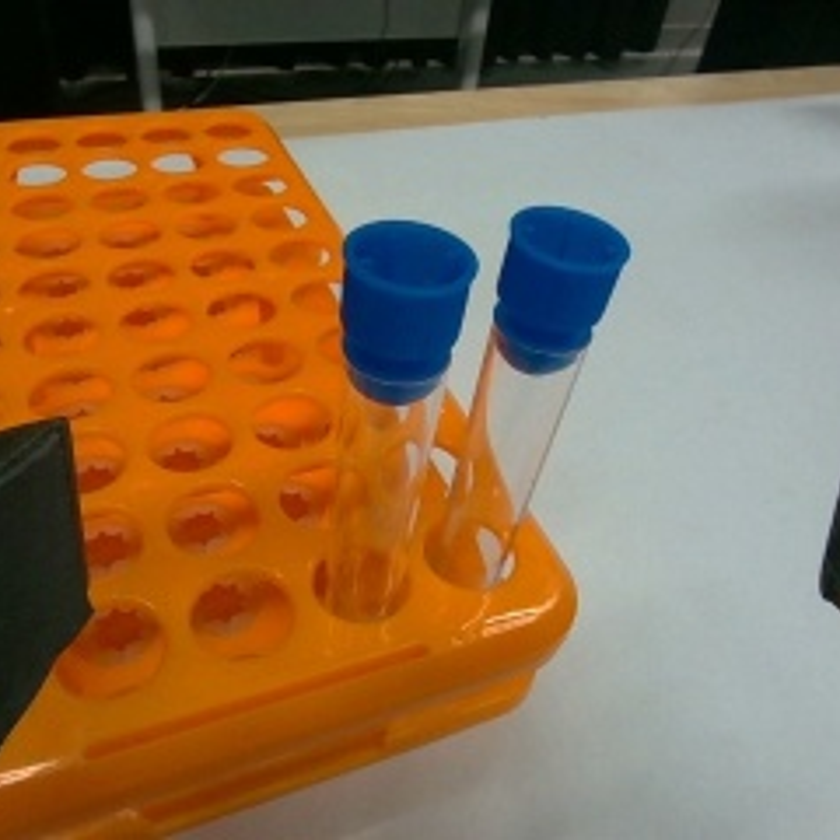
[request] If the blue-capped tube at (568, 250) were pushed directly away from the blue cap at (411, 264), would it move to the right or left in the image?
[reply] right
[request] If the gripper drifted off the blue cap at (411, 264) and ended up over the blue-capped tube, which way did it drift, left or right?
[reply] right
